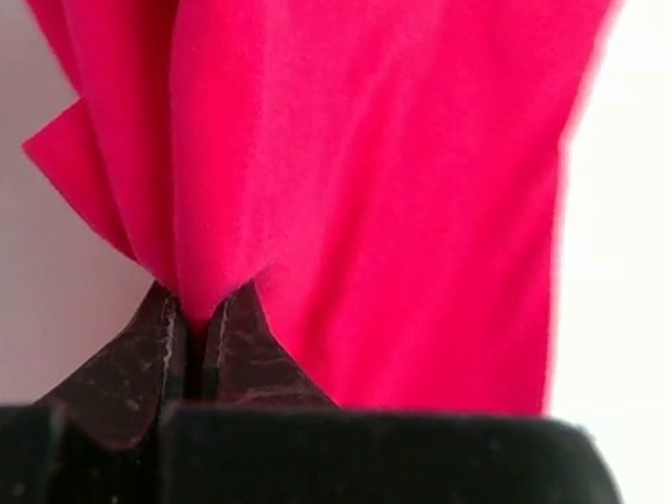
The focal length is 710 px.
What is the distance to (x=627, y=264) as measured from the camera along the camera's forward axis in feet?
1.155

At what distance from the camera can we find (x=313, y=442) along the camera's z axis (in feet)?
0.112

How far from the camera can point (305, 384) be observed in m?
0.089

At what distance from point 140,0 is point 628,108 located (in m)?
0.270

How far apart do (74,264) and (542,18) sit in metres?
0.202

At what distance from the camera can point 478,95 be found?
0.894 ft

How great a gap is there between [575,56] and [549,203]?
61 millimetres

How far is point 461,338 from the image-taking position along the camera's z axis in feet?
0.956

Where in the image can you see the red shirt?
(375, 115)

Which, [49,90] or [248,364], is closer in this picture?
[248,364]

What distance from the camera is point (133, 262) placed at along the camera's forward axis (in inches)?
9.49

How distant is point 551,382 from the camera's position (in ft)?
1.098

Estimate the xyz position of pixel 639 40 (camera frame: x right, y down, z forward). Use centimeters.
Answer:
(13.7, -9.6, 33.5)

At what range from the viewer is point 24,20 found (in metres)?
0.211

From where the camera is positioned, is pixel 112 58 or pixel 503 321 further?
pixel 503 321

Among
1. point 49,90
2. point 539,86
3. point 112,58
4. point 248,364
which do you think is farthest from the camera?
point 539,86

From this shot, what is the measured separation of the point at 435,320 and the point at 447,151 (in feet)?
0.210

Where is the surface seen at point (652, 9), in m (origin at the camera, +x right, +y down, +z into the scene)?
(0.143, -0.111, 0.335)
